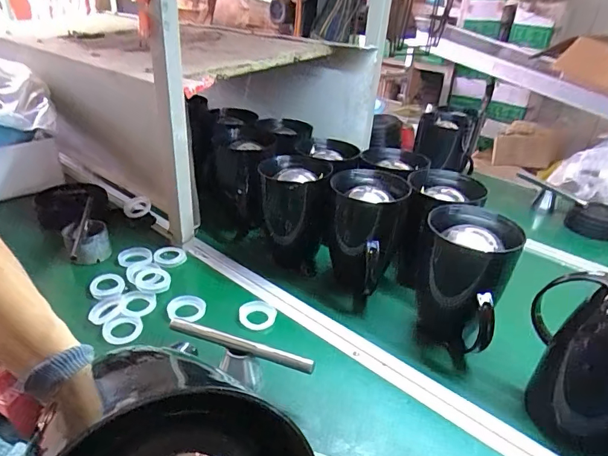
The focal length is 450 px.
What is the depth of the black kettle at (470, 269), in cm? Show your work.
Edges: (482, 206), (434, 342)
Actual size ≈ 21.4 cm
Size in pixels = √((482 − 434)² + (342 − 206)²) = 144 px
Distance = focal length × actual size / size in pixels = 450 × 21.4 / 144 = 66.9 cm
